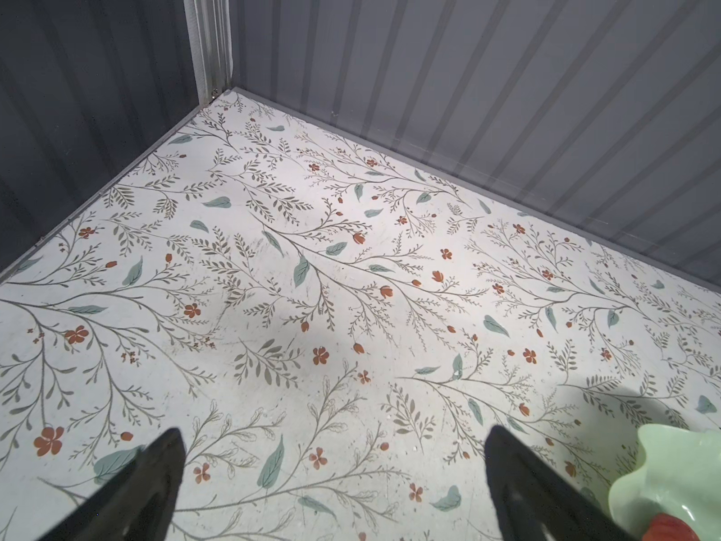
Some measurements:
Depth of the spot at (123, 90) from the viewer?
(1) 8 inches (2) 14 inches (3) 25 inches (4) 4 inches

2

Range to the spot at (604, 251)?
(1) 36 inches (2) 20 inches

2

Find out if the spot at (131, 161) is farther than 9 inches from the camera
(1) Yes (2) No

1

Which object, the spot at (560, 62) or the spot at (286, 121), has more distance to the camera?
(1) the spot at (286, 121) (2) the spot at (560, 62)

1

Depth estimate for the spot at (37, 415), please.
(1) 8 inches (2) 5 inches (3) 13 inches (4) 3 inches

1

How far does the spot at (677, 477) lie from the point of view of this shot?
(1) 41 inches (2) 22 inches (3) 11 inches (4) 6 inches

3

